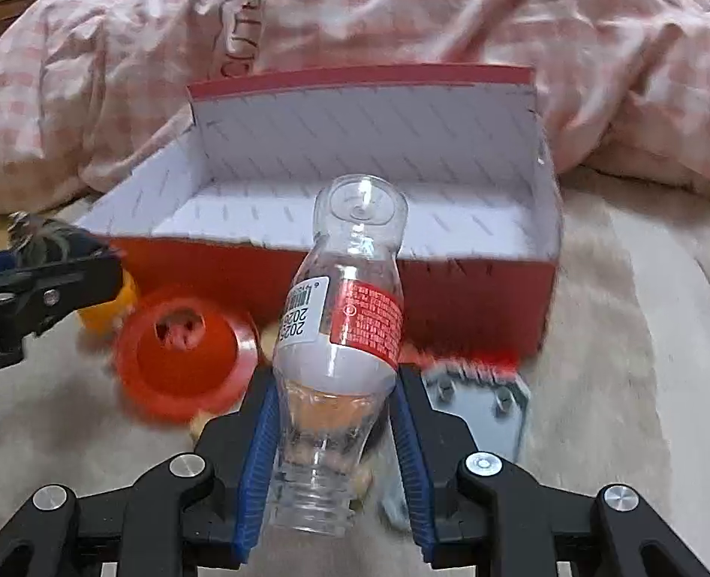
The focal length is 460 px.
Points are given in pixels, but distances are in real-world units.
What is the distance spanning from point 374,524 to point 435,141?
25.4 cm

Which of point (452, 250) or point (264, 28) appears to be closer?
point (452, 250)

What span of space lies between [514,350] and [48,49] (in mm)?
514

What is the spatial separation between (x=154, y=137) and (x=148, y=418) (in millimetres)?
273

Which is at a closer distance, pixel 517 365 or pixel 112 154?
pixel 517 365

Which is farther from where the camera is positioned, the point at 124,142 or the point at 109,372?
the point at 124,142

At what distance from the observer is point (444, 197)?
311 mm

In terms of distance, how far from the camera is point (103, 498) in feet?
0.229

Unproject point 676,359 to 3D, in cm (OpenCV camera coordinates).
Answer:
(15.2, 3.6, 17.9)

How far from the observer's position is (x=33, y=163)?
0.380 meters

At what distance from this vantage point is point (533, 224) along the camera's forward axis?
0.274m

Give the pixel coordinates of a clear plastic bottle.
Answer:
(341, 335)

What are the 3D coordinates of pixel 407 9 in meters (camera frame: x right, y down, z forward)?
(0.042, -0.208, 0.299)

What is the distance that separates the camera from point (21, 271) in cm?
12.4

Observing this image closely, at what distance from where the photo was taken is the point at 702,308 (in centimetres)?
19.5

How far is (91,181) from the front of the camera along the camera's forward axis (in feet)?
1.294

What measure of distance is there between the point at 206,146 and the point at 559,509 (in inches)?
14.83

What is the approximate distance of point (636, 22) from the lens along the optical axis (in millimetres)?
250
